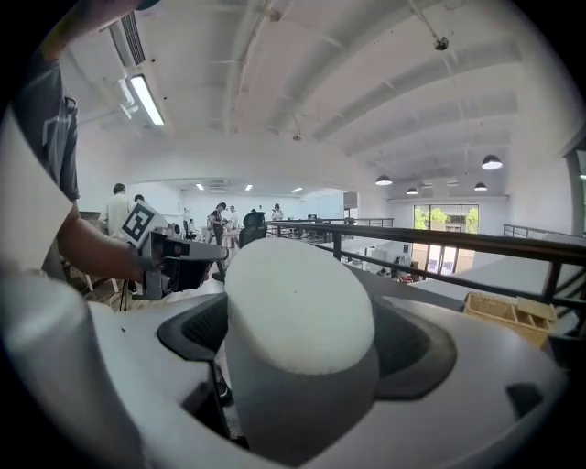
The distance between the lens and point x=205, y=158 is 289.5 cm.
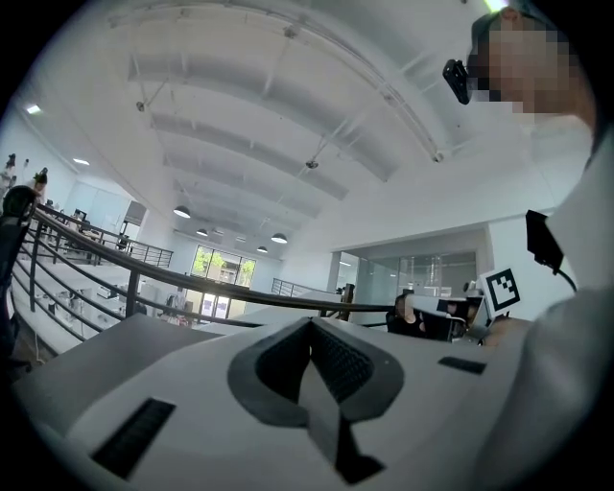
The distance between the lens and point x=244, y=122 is 226.6 cm.
